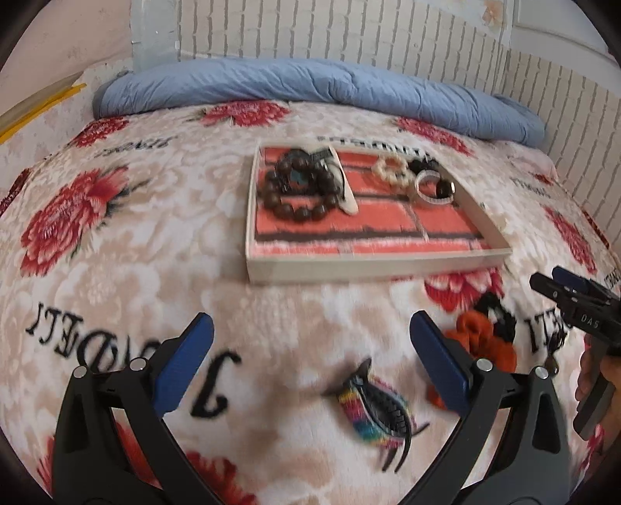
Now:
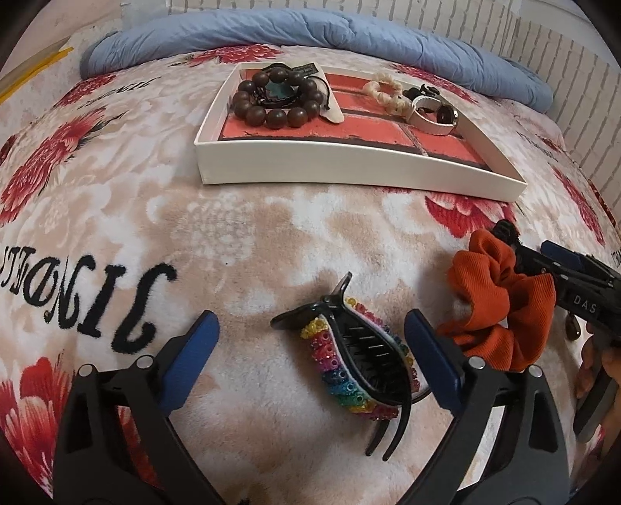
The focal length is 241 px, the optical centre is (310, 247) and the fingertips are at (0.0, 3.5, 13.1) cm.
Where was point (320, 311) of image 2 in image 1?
[353, 386]
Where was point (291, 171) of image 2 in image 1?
[321, 275]
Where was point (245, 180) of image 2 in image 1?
[284, 281]
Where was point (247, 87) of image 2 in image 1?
[272, 178]
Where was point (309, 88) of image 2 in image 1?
[328, 180]
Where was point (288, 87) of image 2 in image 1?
[308, 175]
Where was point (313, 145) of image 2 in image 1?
[340, 259]
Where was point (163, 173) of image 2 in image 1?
[209, 266]
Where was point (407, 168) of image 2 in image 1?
[410, 265]
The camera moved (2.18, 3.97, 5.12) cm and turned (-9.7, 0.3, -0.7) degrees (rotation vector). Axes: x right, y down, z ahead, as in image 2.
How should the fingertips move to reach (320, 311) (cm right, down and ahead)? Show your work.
Match in image 1: (353, 386)
Lens distortion: too large to triangulate
Depth by eye: about 9.7 cm
Right of the camera = (x - centre x) * depth / focal length = (320 - 310) * 9.7 / 241 = 0.4 cm
Down from the camera = (y - centre y) * depth / focal length = (311 - 247) * 9.7 / 241 = 2.6 cm
From the fingertips = (right, down, depth) - fingertips = (0.4, 2.6, 9.7) - (0.0, 3.5, 13.1) = (0.4, -0.9, -3.4) cm
Would the fingertips close on that exact spot? maybe
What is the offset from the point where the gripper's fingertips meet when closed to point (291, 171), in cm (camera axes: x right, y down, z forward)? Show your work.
Match in image 1: (321, 275)
Lens distortion: small
Without the rotation = (321, 275) rotated by (9.7, -0.3, 0.7) degrees = (320, 234)
Disparity in y = 234 - 171 = 63 px
Pixels from centre = 234 - 247 = -13 px
Depth = (focal length * move down - pixels from centre * move ahead) / disparity = (241 * 3.97 - (-13) * 5.12) / 63 = (956.77 - (-66.56)) / 63 = 1023.33 / 63 = 16.2 cm
Right of the camera: about -1.3 cm
Down from the camera: about -5.3 cm
From the fingertips = (right, down, depth) - fingertips = (-1.3, -5.3, 16.2) - (0.0, 3.5, 13.1) = (-1.3, -8.8, 3.1) cm
Would the fingertips close on that exact spot? no
